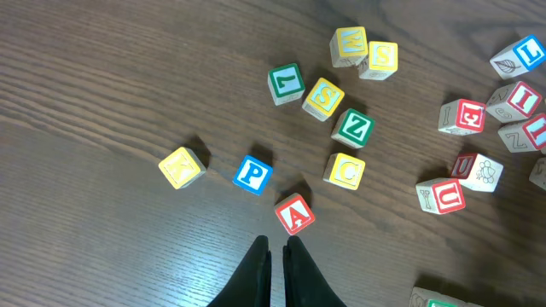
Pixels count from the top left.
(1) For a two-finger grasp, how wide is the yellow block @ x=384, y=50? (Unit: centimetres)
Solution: 2.8 centimetres
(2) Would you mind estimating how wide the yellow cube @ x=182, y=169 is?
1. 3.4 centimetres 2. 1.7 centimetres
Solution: 1.
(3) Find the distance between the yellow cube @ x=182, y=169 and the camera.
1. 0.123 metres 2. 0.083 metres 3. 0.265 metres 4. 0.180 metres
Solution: 3.
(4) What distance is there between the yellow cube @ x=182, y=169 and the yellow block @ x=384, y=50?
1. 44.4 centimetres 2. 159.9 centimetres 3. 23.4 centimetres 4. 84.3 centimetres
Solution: 3.
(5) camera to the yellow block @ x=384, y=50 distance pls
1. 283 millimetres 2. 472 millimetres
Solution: 1.
